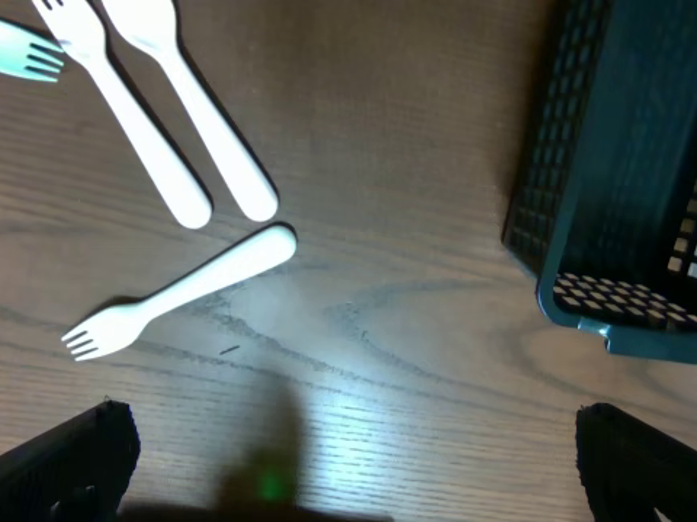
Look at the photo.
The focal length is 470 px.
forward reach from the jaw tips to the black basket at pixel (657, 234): 21 centimeters
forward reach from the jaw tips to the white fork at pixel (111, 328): 17 centimeters
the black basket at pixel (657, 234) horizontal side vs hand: right
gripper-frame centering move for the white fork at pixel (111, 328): left: 15 centimeters / down: 9 centimeters
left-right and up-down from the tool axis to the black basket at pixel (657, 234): right: 20 centimeters / down: 4 centimeters
